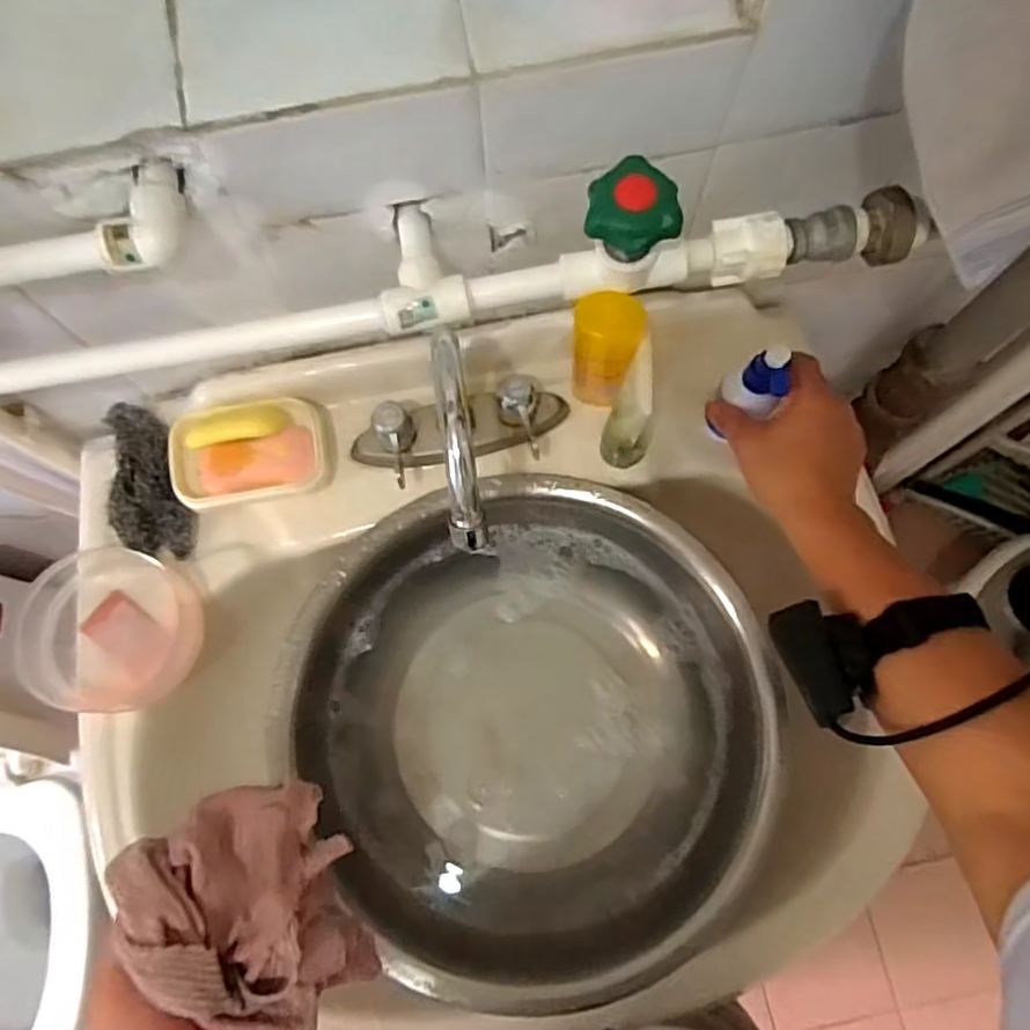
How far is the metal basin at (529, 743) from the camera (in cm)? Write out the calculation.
Endpoints: (529, 475), (529, 1012)
True size ≈ 43.6 cm
Size in pixels = 1012 − 475 = 537 px
Focal length ≈ 750 px
Distance from the camera = focal length × true size ÷ size in pixels = 750 × 43.6 ÷ 537 = 60.9 cm
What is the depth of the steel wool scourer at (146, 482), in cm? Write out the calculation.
Endpoints: (150, 409), (152, 557)
True size ≈ 11.9 cm
Size in pixels = √((152 − 150)² + (557 − 409)²) = 148 px
Distance from the camera = focal length × true size ÷ size in pixels = 750 × 11.9 ÷ 148 = 60.3 cm
